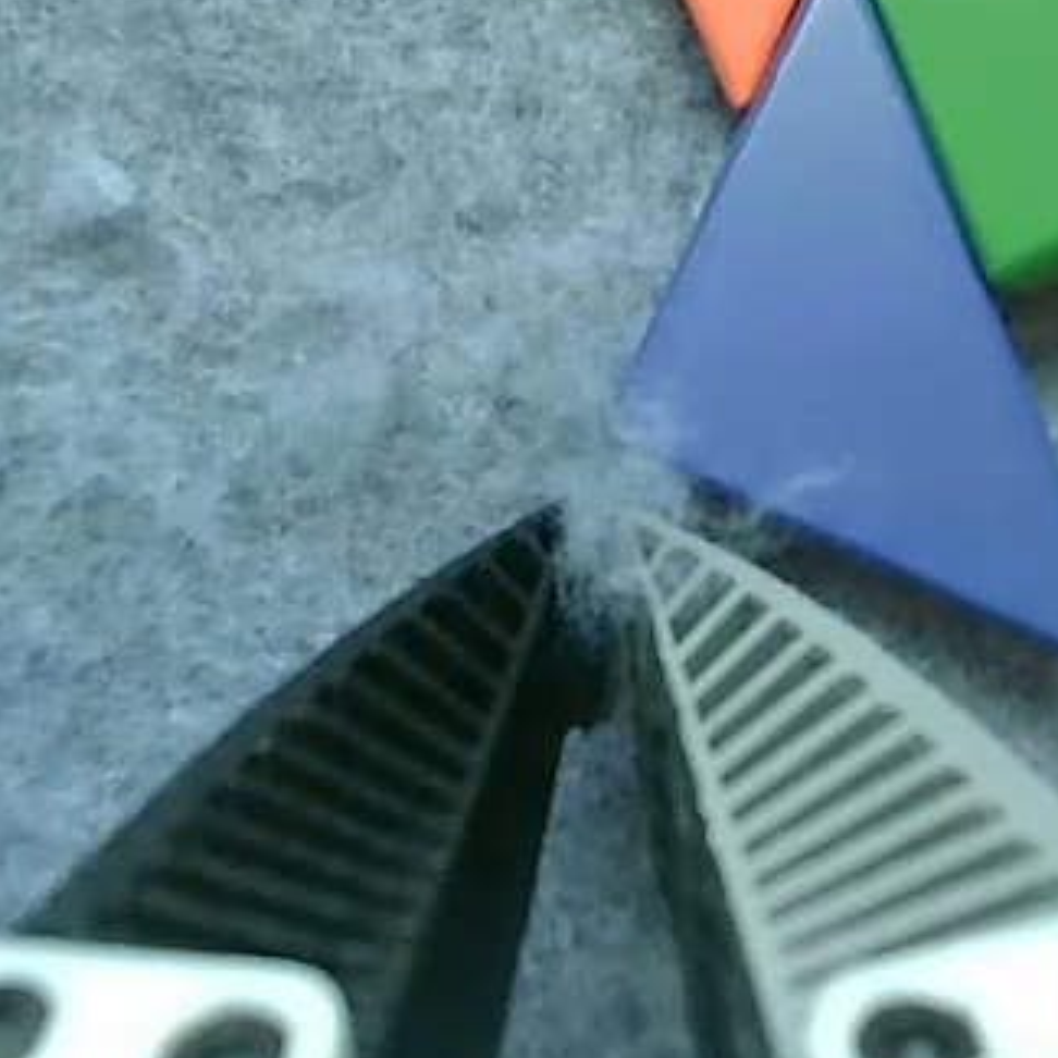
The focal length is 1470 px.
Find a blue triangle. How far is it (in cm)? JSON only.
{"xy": [827, 373], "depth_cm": 12.0}
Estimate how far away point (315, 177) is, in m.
0.136
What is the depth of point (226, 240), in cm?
13.6
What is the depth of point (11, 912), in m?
0.134
